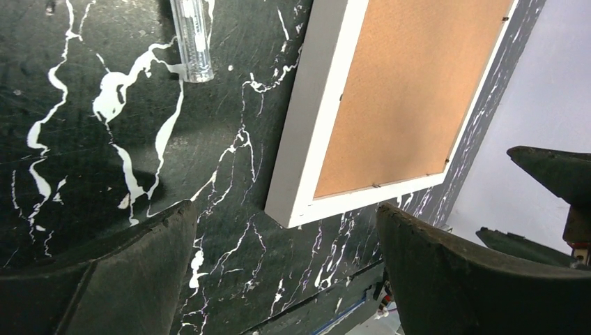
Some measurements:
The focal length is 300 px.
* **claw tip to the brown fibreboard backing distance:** 20 cm
